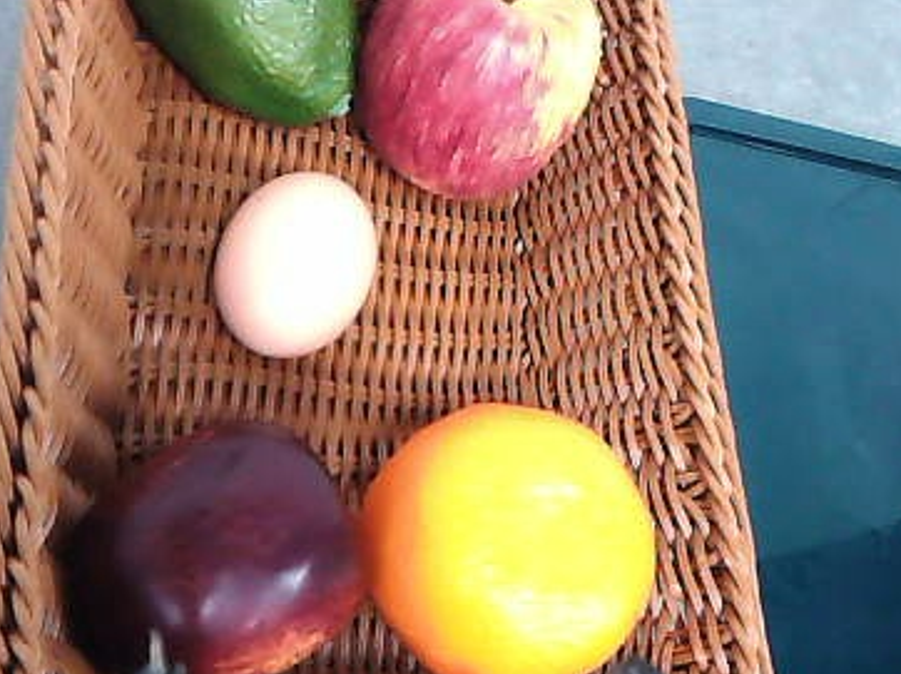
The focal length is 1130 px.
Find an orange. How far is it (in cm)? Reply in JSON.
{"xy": [508, 535], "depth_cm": 27.4}
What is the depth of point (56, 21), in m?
0.288
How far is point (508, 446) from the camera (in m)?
0.285
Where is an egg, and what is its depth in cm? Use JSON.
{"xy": [299, 249], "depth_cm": 30.7}
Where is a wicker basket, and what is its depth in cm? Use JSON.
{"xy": [563, 299], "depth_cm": 36.5}
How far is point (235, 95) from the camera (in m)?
0.339
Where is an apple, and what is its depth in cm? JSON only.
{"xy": [481, 50], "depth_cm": 31.8}
